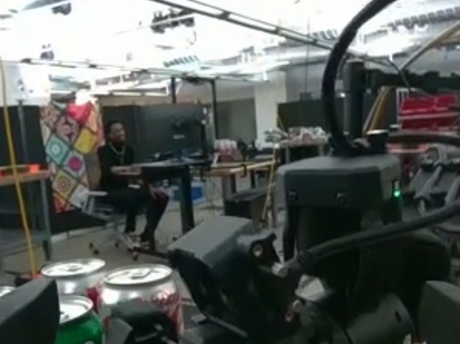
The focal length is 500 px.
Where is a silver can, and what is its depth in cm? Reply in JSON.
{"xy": [141, 281], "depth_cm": 37.5}
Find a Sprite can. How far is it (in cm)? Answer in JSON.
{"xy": [79, 330], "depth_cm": 30.2}
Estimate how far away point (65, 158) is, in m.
5.48
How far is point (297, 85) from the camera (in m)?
6.10
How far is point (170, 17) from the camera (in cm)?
573.0
